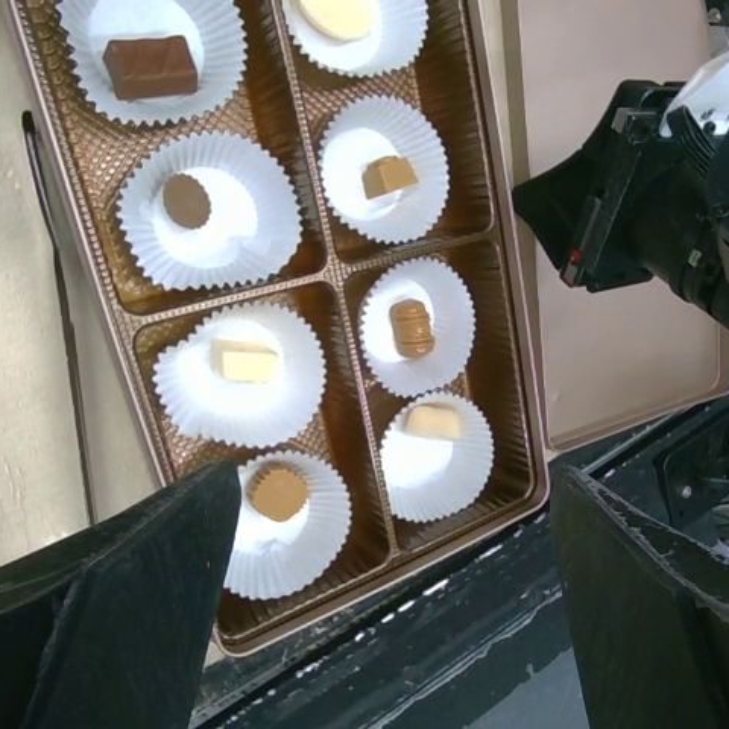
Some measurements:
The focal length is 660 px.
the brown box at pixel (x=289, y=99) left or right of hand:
left
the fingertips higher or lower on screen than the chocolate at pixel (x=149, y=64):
lower
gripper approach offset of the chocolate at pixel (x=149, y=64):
7.9 in
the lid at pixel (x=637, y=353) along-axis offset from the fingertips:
10.0 in
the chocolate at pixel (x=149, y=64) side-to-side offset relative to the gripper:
left by 4.3 in
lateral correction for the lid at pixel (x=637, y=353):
right
